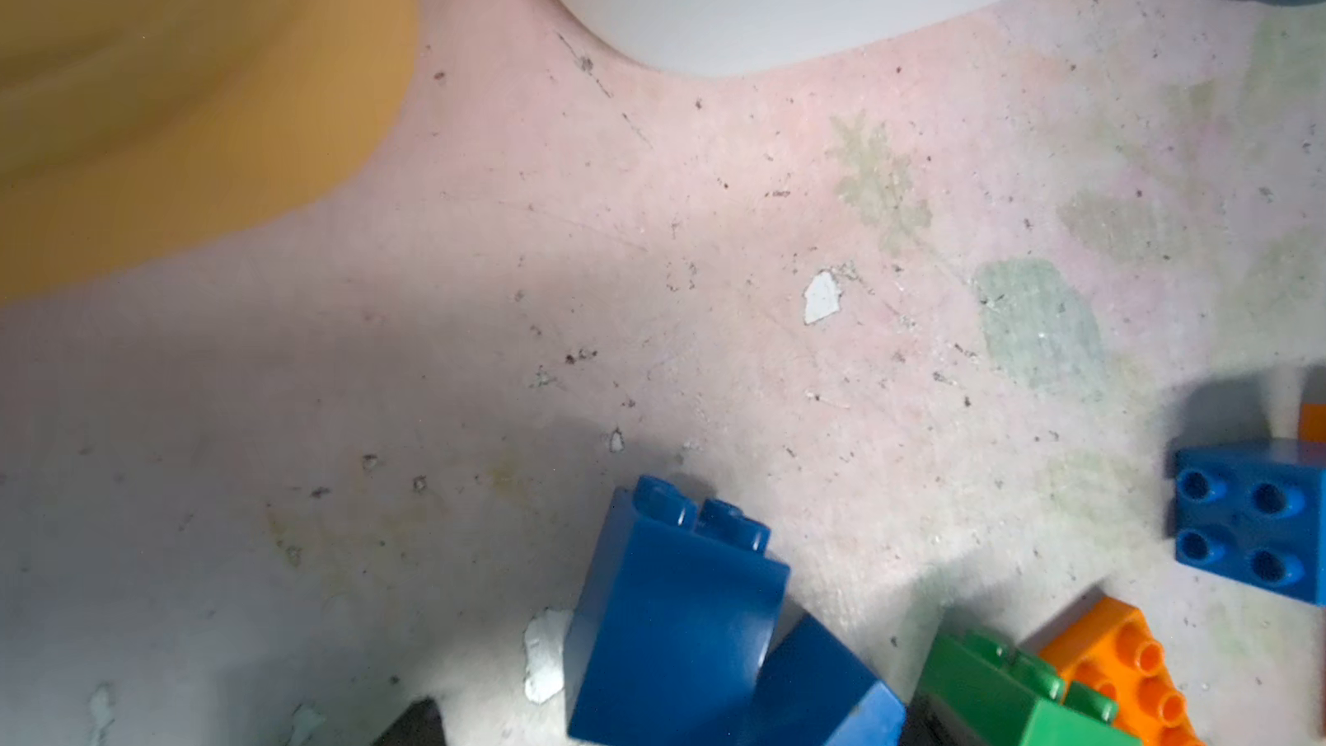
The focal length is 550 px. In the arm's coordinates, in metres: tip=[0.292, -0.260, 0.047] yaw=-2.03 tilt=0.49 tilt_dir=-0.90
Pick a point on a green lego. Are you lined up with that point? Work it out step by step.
Green lego: pixel (1050, 732)
Going straight down, the gripper lands at: (656, 699)
Offset right in the picture: about 0.087 m
Offset up in the picture: about -0.017 m
Picture right, in the arm's axes = (cos(yaw), sin(yaw)) = (cos(-2.03), sin(-2.03)) = (-0.443, -0.896)
Picture up, in the arm's axes = (-sin(yaw), cos(yaw)) = (0.896, -0.443)
Move = offset right * picture right + offset up * picture up = 0.087 * (-0.443, -0.896) + (-0.017) * (0.896, -0.443) = (-0.054, -0.070) m
Goal = tip + move = (0.292, -0.260) + (-0.054, -0.070) = (0.238, -0.330) m
Length of the move = sqrt((-0.054)^2 + (-0.070)^2) = 0.088 m
Lined up (within 0.02 m)? 0.088 >= 0.02, so no
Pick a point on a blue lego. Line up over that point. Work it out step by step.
Blue lego: pixel (1309, 518)
Going straight down, the gripper lands at: (656, 699)
Offset right in the picture: about 0.161 m
Offset up in the picture: about 0.023 m
Picture right, in the arm's axes = (cos(yaw), sin(yaw)) = (cos(-2.03), sin(-2.03)) = (-0.443, -0.896)
Picture up, in the arm's axes = (-sin(yaw), cos(yaw)) = (0.896, -0.443)
Move = offset right * picture right + offset up * picture up = 0.161 * (-0.443, -0.896) + 0.023 * (0.896, -0.443) = (-0.051, -0.154) m
Goal = tip + move = (0.292, -0.260) + (-0.051, -0.154) = (0.241, -0.414) m
Length of the move = sqrt((-0.051)^2 + (-0.154)^2) = 0.162 m
Already lined up (within 0.02 m)? 0.162 >= 0.02, so no
